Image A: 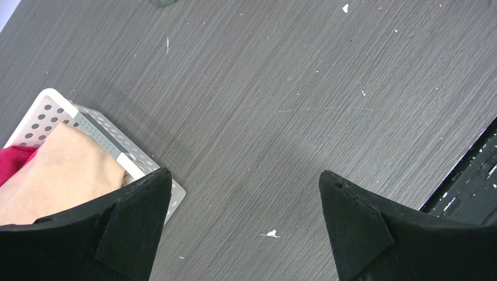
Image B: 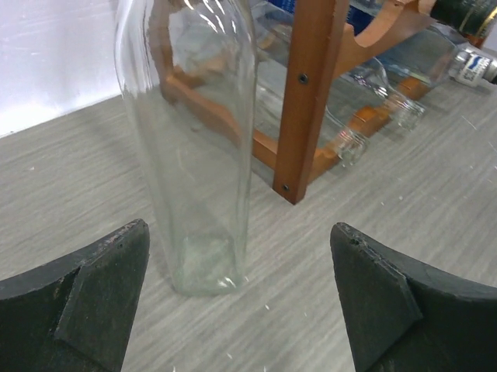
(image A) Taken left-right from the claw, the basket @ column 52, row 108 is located 0.246 metres to the left.
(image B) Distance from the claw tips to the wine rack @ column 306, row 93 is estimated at 0.127 metres.
